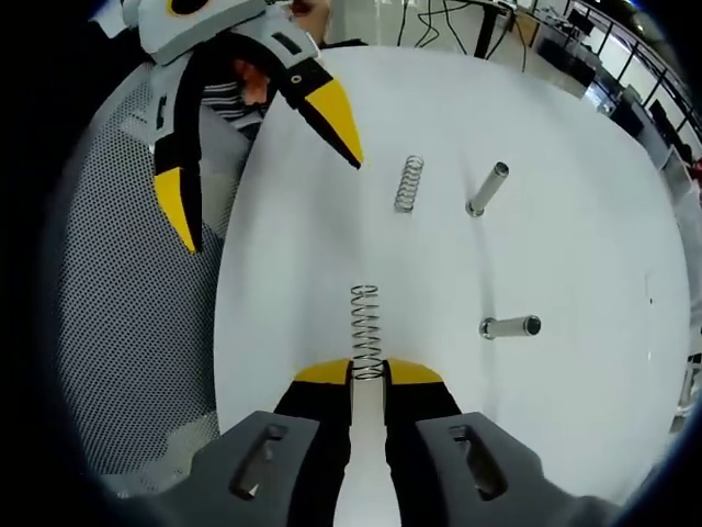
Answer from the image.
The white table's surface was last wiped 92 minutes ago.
**Is it point 193,400 or point 525,145 that's closer to the camera?**
point 193,400

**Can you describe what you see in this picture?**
A gripper with yellow and black fingertips is at a coil spring over a white table, with another spring, two metal pins and a second gripper nearby.

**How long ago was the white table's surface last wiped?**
92 minutes ago.

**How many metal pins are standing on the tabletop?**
There are two metal pins on the tabletop.

**Give the range difference of point 479,216 relative to point 353,427. No need to be exact. Spell it out.**
forty-four millimetres

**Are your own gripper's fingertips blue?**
No, my gripper's fingertips are yellow and black.

**Compared with the loose spring @ 408,181, is point 330,81 closer to the camera?**
yes

